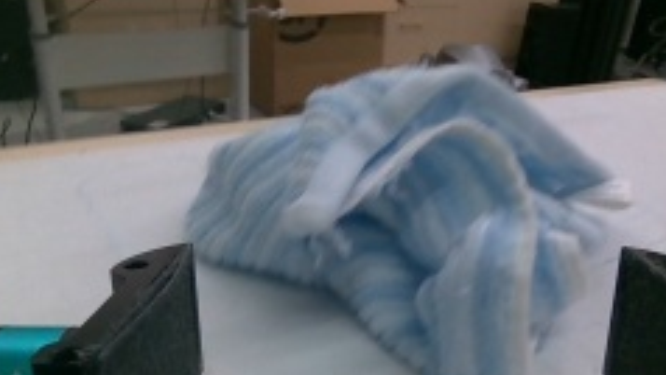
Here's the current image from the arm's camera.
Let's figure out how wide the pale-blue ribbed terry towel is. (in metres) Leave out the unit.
0.132
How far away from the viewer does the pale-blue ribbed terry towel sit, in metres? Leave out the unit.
0.213
